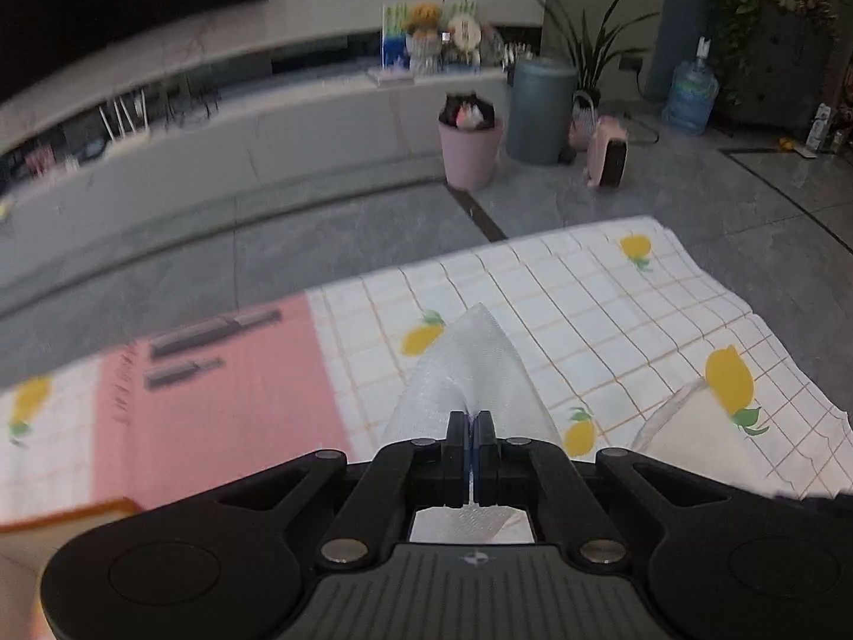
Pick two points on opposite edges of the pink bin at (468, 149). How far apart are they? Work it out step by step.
Physical span: about 17.4 cm
Edges: (443, 157), (496, 153)
Apparent span = sqrt((496 - 443)^2 + (157 - 153)^2) = 53 px
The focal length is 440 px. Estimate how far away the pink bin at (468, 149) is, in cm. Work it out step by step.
Distance from the camera = focal length * physical span / apparent span = 440 * 17.4 / 53 = 144.5 cm
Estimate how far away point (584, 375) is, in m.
0.436
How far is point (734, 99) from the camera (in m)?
2.086
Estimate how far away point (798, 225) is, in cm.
156.9
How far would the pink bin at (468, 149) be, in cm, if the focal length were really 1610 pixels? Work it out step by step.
Distance from the camera = focal length * physical span / apparent span = 1610 * 17.4 / 53 = 528.6 cm
